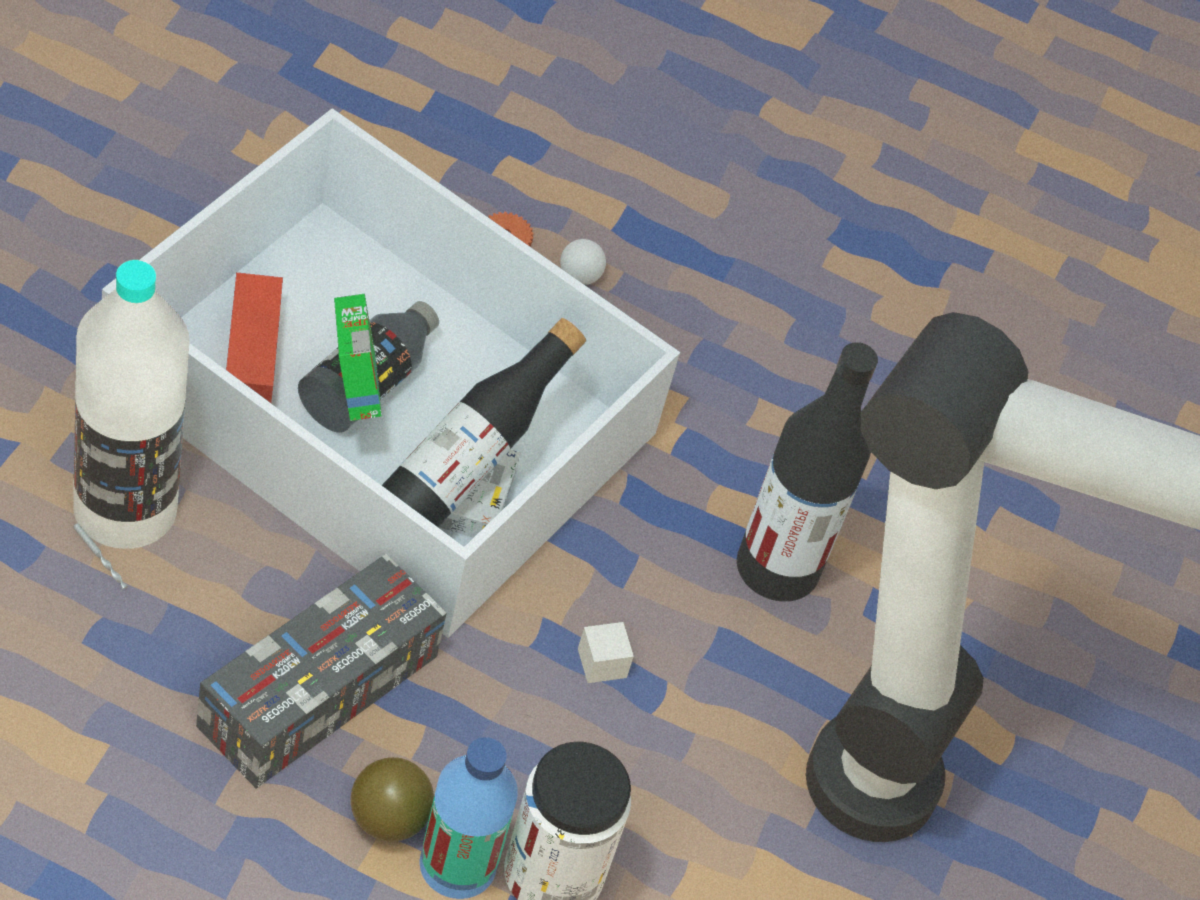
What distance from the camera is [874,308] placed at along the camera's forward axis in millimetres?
2627

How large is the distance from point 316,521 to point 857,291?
0.607 meters

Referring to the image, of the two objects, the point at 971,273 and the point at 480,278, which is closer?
the point at 480,278

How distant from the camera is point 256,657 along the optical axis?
2.204 m

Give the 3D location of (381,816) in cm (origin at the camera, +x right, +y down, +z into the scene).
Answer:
(-17.2, 28.8, 215.9)

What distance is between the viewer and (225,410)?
2.330 metres

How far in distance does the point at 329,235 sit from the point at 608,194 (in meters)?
0.281

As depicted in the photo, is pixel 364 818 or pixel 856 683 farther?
pixel 856 683

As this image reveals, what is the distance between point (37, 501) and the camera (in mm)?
2342

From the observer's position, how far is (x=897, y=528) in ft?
6.632

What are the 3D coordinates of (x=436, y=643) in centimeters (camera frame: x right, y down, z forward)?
(-13.6, 16.1, 229.2)

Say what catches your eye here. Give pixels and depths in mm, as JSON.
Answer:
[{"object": "ball", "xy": [392, 799], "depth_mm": 2158}]

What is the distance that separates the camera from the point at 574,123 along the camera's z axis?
2706 millimetres

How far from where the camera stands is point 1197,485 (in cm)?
199.9

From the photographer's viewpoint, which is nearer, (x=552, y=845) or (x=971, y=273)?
(x=552, y=845)

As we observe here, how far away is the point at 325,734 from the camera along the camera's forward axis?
224.5 cm

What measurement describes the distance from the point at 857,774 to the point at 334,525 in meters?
0.488

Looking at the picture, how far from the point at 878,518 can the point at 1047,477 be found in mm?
512
